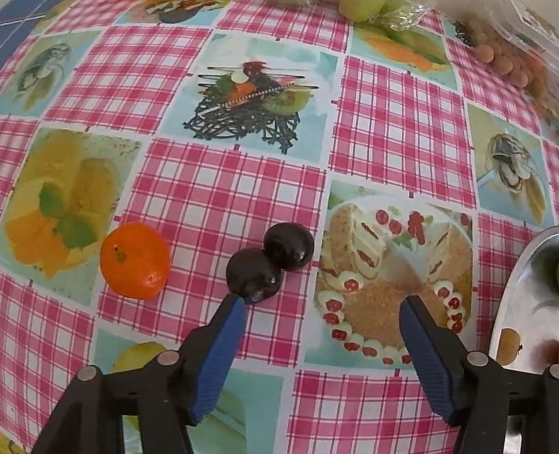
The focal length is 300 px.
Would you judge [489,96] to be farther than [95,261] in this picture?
Yes

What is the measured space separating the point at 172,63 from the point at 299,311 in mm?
212

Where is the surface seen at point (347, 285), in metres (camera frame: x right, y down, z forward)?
(0.039, 0.034, 0.168)

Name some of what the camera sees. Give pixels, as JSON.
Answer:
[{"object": "bowl", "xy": [516, 296]}]

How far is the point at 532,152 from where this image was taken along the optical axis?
221 millimetres

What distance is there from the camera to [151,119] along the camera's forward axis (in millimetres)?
191

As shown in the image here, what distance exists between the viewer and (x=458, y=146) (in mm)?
209

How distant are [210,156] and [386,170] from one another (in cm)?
11.9

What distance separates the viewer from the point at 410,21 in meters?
0.219

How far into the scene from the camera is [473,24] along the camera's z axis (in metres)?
0.266

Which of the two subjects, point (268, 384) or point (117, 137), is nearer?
point (268, 384)

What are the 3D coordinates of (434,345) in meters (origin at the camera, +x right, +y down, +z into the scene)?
(0.046, 0.037, 0.076)

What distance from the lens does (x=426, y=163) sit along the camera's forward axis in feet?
0.660

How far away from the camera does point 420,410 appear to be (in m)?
0.145

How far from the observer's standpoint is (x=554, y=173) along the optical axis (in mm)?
218

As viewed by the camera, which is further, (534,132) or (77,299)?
(534,132)

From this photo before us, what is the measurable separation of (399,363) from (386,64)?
9.54 inches

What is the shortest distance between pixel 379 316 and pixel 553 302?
181 millimetres
